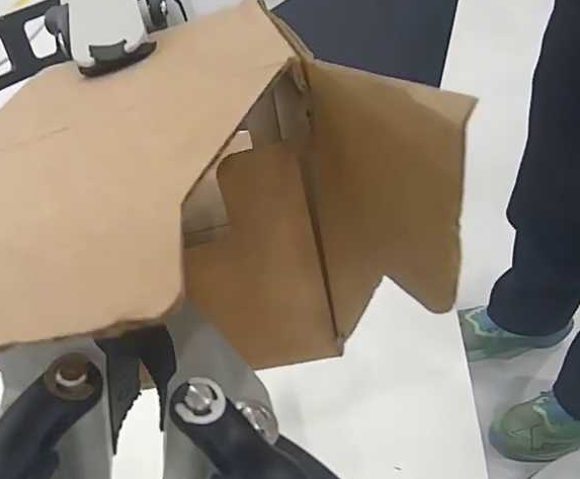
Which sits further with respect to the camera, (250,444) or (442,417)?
(442,417)

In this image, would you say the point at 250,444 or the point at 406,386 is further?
the point at 406,386

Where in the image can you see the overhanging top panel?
(70, 208)

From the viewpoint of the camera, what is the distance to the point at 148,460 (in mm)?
336

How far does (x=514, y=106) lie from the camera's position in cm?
184.7

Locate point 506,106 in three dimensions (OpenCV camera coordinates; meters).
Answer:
(0.680, -0.425, 1.842)

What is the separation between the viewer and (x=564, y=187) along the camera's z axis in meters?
0.852

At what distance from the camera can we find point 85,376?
0.081m

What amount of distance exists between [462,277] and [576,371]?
0.395 m

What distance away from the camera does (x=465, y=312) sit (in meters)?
1.218

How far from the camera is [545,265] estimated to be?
1.004 meters

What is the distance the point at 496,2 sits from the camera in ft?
7.916

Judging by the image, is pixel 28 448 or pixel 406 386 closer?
pixel 28 448

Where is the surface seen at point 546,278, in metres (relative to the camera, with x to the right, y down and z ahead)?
(0.447, 0.074, 1.021)

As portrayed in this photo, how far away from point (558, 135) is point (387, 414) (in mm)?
589

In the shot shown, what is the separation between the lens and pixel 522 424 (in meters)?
1.024

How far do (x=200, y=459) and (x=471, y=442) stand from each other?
32.3cm

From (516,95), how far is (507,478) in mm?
1308
